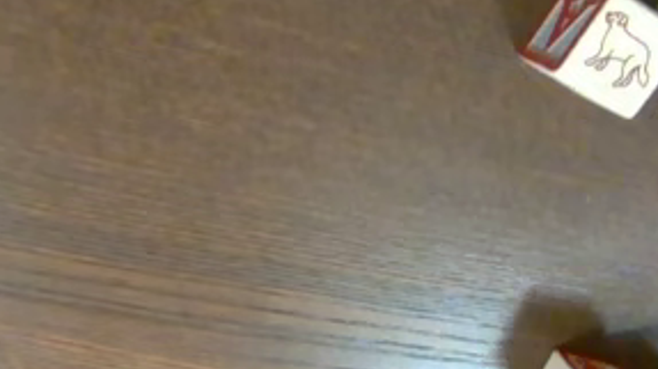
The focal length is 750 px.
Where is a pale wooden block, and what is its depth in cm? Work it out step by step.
Pixel: (604, 46)
Edges: (575, 90), (635, 0)
Span in pixels = √((635 − 575)² + (90 − 0)²) = 108 px
Real span ≈ 3.0 cm
Distance from the camera = focal length × real span / span in pixels = 750 × 3.0 / 108 = 20.8 cm
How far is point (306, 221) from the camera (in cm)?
26.9
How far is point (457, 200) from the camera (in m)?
0.268
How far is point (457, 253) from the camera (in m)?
0.275
